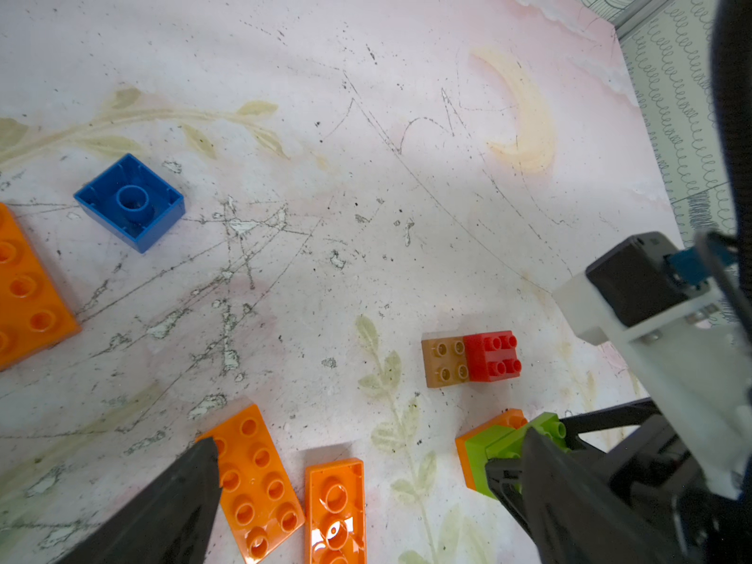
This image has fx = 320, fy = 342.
<question>Of the left or right border of the picture, which does the blue square sit away from?</question>
<answer>right</answer>
<question>Starting at the middle of the photo, does the path to the blue square head away from or towards the right border?</question>
<answer>away from</answer>
